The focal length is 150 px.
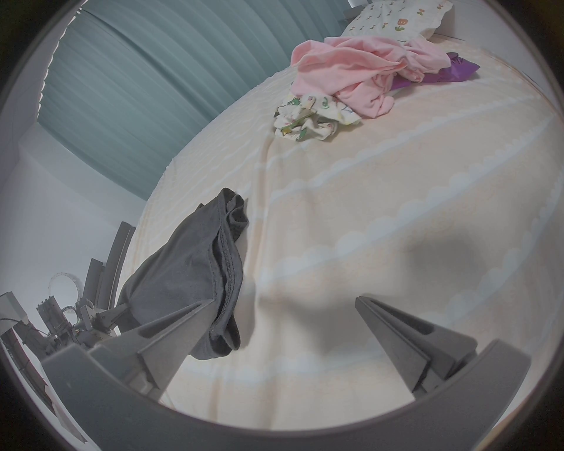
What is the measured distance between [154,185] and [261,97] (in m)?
2.12

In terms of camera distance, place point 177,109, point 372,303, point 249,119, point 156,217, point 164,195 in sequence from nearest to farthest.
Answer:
point 372,303
point 249,119
point 156,217
point 164,195
point 177,109

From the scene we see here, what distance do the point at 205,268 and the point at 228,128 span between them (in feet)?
1.72

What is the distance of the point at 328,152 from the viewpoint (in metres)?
0.17

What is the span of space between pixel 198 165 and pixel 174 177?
303mm

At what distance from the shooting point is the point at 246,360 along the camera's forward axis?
104mm

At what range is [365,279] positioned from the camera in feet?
0.31

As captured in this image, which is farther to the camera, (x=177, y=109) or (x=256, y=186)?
(x=177, y=109)

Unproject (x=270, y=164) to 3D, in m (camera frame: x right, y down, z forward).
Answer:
(-0.017, -0.088, 0.209)

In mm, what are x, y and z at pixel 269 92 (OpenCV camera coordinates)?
(-45, -502, 460)

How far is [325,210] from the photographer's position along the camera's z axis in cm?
13.4

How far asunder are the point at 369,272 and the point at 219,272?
0.14 metres

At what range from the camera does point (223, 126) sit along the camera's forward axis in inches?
22.35

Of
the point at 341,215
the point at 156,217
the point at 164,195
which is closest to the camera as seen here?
the point at 341,215

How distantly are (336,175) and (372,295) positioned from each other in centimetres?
11.4

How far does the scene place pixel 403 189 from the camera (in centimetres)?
10.4

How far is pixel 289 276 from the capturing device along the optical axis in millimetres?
123

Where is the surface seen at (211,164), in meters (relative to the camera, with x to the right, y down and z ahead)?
(-0.189, -0.165, 0.373)

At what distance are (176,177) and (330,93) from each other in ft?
2.30

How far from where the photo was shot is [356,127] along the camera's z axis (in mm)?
162

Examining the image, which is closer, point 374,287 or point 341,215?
point 374,287

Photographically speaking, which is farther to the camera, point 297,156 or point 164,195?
point 164,195

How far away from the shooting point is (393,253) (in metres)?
0.09
